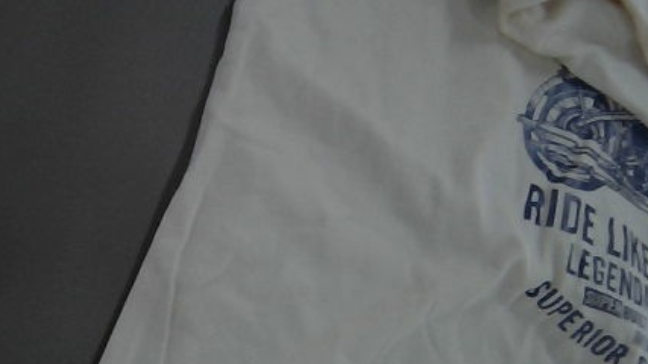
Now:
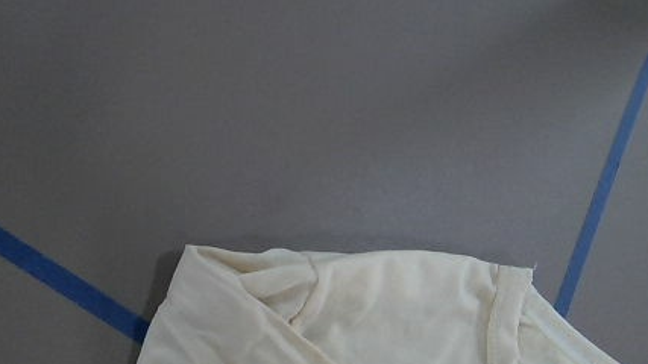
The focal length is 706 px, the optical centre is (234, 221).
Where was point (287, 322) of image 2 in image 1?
out of view
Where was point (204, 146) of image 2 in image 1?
out of view
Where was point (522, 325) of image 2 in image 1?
out of view
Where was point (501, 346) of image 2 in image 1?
out of view
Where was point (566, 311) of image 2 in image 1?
out of view
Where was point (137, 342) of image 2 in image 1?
out of view
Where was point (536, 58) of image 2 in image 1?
out of view
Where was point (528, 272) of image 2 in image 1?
out of view
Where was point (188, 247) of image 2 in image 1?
out of view
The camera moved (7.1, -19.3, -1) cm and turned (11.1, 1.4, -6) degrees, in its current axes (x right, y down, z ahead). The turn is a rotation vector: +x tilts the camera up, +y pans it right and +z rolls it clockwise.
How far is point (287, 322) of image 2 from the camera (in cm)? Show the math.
Same point in image 1: out of view, so can't triangulate
Depth by eye ≈ 32.9 cm
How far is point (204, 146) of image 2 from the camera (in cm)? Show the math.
Same point in image 1: out of view, so can't triangulate
Depth by eye ≈ 33.7 cm
